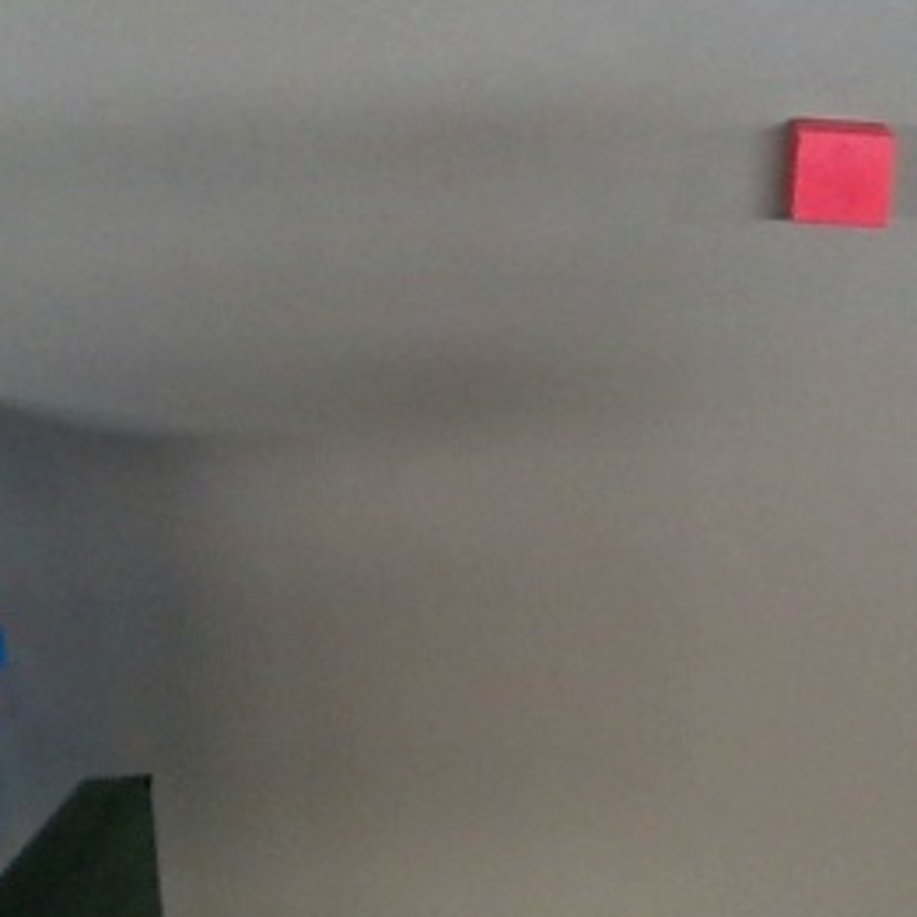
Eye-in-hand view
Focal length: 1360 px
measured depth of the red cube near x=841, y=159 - 20 inches
